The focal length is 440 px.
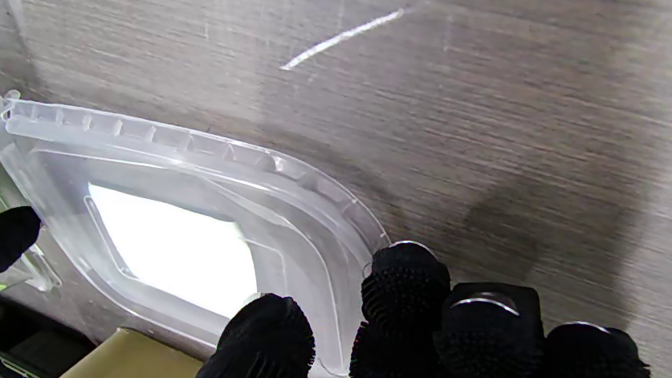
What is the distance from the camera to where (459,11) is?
85 mm

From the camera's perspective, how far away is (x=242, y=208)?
5.90 inches

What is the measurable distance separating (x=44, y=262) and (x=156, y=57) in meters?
0.196

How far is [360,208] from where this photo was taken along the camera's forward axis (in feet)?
0.413

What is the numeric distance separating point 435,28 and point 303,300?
0.406ft

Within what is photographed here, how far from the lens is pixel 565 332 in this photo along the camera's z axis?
3.59 inches

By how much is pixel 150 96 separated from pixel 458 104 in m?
0.093

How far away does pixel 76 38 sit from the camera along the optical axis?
0.459 ft

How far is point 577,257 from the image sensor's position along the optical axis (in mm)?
102

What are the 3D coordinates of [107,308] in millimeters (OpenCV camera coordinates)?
(-136, 72, 268)

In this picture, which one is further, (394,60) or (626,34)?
(394,60)

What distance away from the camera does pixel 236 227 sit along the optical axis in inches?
6.54

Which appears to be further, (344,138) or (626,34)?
(344,138)

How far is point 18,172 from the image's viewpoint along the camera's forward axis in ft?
0.664

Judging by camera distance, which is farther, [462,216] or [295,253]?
[295,253]

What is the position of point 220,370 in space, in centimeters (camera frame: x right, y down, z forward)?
(-2.4, 3.8, 9.0)

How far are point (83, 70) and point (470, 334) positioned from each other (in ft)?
0.456

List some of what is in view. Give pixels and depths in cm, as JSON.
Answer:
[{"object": "lid", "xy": [176, 246], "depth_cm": 18.9}]
